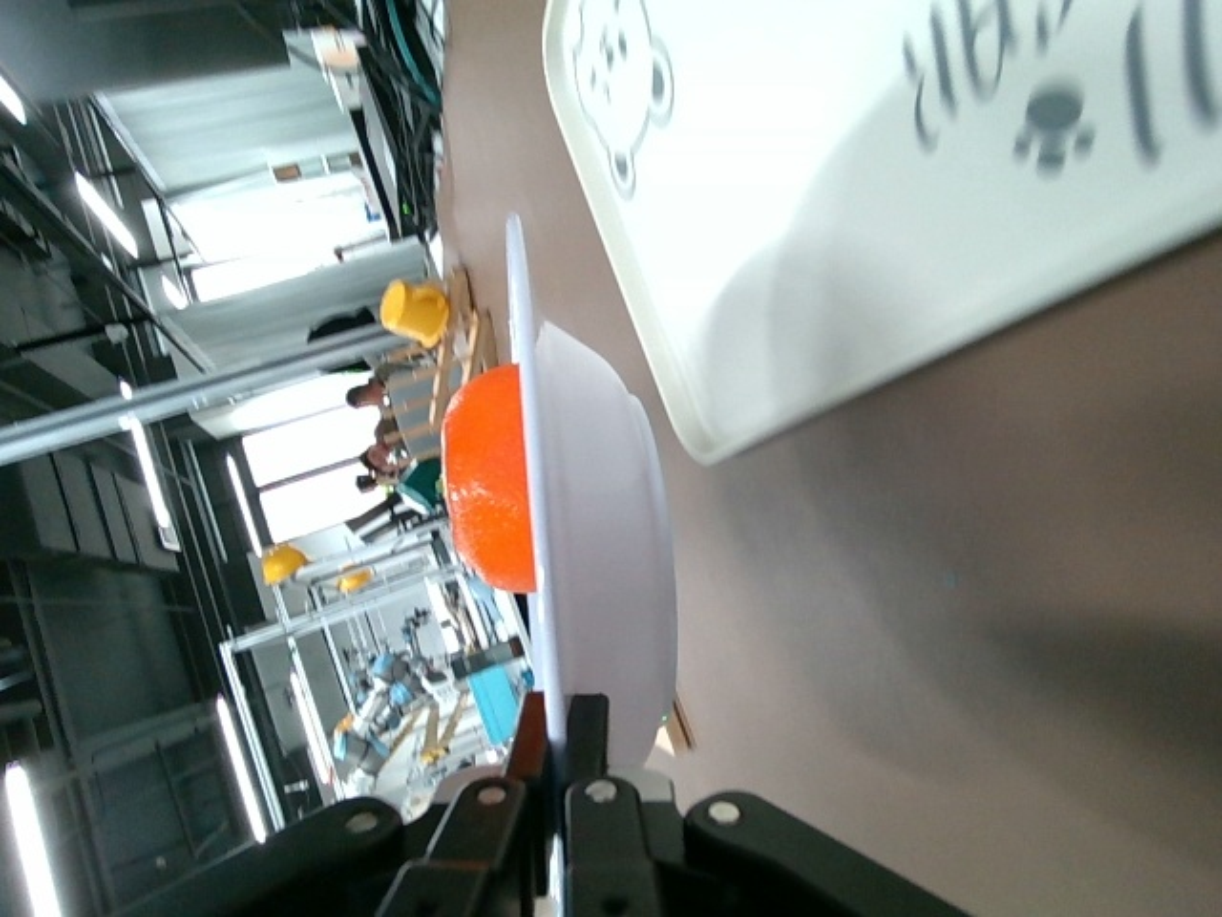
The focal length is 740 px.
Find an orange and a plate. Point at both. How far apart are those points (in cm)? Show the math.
Orange: at (482, 428), depth ≈ 20.4 cm
Plate: at (604, 625), depth ≈ 16.7 cm
Gap in the image plane ≈ 5.7 cm
Depth gap = 20.4 − 16.7 = 3.7 cm
Total distance = √(gap in the image plane² + depth gap²) = √(5.7² + 3.7²) = 6.8 cm
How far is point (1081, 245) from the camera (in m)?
0.174
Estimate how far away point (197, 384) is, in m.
1.223
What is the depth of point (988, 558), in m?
0.243
